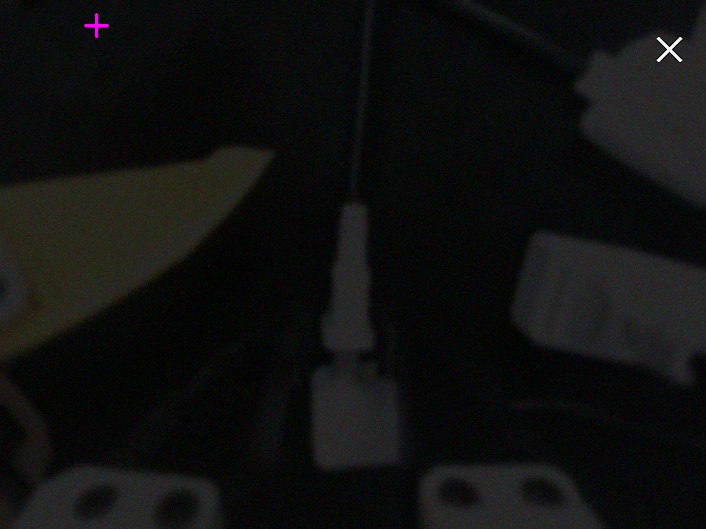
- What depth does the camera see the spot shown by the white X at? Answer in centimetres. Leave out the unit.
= 12.9
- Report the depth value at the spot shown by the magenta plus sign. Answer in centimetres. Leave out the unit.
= 14.0
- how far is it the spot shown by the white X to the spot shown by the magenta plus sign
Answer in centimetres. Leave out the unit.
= 15.4
